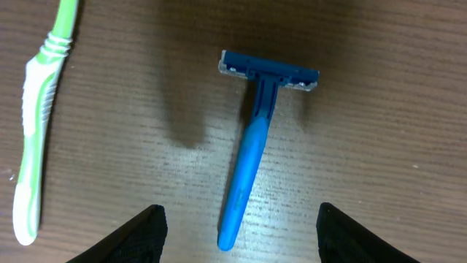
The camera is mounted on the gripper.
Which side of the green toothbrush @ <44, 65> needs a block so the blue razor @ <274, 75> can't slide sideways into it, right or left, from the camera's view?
right

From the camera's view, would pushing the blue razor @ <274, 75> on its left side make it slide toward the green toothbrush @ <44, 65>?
no

